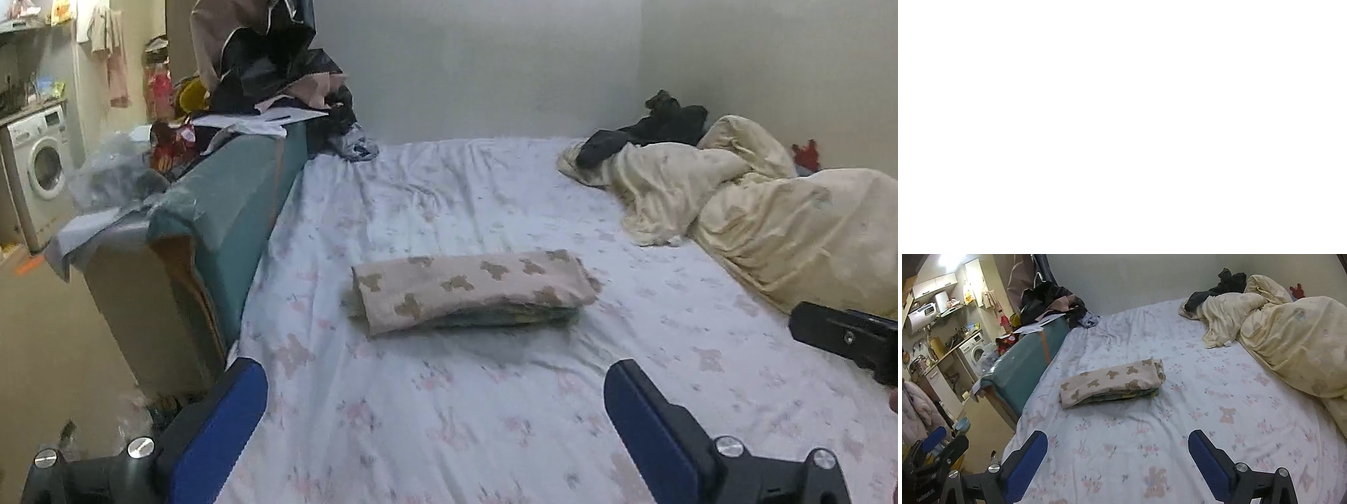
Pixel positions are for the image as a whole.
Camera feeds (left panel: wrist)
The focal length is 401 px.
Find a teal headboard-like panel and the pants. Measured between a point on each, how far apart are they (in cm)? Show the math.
Teal headboard-like panel: at (231, 214), depth ≈ 49.6 cm
Pants: at (472, 293), depth ≈ 52.6 cm
Offset across the image ≈ 34.3 cm
Depth offset = 52.6 − 49.6 = 3.0 cm
Straight-line distance = √(offset across the image² + depth offset²) = √(34.3² + 3.0²) = 34.4 cm
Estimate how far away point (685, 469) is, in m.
0.064
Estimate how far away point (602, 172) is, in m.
1.158
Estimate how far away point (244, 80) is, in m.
0.858
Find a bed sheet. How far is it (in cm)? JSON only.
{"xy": [432, 467], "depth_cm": 35.9}
